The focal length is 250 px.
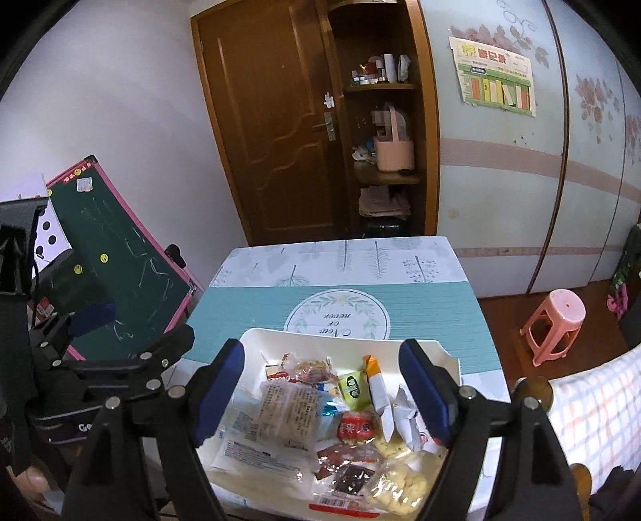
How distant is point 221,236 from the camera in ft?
5.124

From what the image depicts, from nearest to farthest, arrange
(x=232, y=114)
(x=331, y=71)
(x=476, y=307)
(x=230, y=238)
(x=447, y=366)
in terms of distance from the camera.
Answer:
(x=447, y=366)
(x=476, y=307)
(x=331, y=71)
(x=232, y=114)
(x=230, y=238)

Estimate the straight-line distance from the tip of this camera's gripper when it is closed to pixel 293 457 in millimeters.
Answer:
199

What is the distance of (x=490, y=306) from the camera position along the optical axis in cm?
116.5

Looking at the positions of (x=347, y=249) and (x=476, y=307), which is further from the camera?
(x=347, y=249)

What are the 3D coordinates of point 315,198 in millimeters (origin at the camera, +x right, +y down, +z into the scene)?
(-43, -533, 1643)

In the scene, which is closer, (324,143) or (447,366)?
(447,366)

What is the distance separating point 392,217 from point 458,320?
3.113 feet

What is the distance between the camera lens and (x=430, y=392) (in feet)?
0.254

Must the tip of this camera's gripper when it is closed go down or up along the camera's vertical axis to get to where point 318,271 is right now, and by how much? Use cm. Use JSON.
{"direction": "up", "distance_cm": 4.7}

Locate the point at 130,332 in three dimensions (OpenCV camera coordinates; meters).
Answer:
(-0.579, 0.174, 0.562)

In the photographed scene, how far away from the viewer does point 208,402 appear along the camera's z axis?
72 millimetres

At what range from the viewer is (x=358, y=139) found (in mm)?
1325

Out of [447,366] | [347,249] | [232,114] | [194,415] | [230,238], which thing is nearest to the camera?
[194,415]

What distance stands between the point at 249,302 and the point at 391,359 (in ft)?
1.132

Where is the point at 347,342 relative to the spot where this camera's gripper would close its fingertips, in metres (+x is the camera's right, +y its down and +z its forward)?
(0.035, 0.057, 0.202)

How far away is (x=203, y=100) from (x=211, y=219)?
0.842 m

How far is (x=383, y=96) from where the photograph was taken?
1.089 m

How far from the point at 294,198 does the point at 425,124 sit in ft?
3.608

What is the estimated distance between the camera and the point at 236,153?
1.481 metres

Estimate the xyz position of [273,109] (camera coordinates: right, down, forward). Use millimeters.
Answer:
(-305, -1050, 1268)

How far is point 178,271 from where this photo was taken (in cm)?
79.6

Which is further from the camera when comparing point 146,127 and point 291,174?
point 291,174

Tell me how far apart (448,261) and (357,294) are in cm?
25.0

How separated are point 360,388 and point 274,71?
1650 mm

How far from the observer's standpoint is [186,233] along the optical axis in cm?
120.9

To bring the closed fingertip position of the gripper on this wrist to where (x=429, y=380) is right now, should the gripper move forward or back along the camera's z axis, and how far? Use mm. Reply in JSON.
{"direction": "back", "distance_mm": 48}
